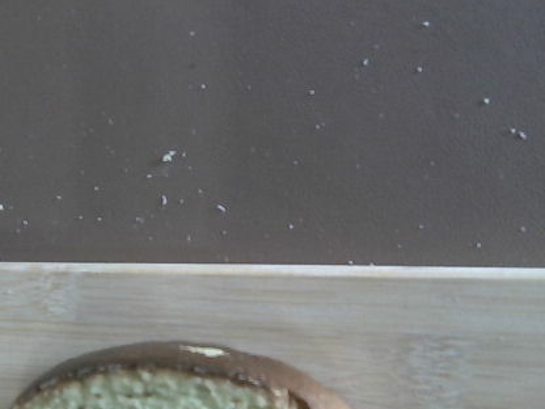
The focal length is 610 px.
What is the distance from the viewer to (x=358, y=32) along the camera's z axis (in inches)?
7.30

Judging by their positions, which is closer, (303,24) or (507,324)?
(507,324)

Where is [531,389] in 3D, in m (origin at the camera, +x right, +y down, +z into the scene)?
(0.068, 0.049, 0.162)

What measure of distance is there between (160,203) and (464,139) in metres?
0.094

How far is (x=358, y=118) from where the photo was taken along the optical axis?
0.185 meters

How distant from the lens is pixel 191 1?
193 mm

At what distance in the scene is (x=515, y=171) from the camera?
0.179 meters

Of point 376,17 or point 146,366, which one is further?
point 376,17

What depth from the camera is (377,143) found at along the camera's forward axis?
18.4cm

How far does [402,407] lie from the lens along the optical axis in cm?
16.7

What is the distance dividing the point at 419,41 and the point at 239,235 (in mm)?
79

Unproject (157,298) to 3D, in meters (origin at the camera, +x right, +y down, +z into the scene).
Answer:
(-0.035, 0.028, 0.179)

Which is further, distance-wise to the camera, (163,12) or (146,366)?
(163,12)

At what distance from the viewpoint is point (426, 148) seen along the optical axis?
0.182m

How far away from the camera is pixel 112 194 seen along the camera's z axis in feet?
0.646

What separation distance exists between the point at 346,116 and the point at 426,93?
2.4cm

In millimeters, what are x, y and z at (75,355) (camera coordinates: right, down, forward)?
(-62, 47, 184)

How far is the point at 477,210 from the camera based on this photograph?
180 millimetres

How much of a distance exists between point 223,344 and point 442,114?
0.304ft

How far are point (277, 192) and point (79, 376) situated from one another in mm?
80

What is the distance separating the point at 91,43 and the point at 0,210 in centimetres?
6.4
